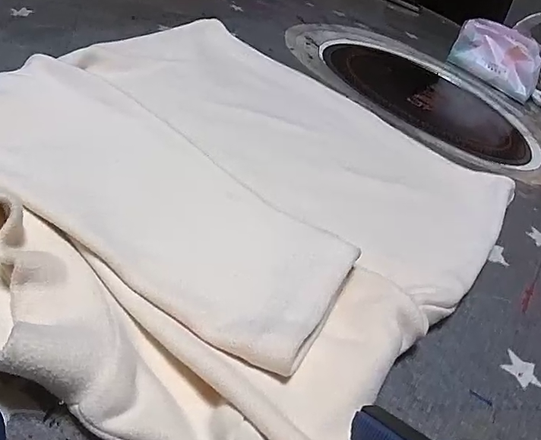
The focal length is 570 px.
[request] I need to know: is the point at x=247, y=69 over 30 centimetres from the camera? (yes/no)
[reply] Yes.
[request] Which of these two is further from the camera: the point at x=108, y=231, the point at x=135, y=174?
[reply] The point at x=135, y=174.
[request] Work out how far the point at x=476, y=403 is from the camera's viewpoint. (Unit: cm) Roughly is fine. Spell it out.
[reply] Twenty-two centimetres.
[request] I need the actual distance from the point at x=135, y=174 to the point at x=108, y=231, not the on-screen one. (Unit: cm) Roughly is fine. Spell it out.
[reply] Four centimetres.
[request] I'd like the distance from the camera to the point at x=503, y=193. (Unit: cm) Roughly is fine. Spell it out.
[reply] Thirty-seven centimetres.
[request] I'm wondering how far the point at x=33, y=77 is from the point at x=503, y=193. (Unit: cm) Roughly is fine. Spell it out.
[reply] Thirty-one centimetres.
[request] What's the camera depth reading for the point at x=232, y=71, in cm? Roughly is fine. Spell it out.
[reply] Forty-one centimetres.
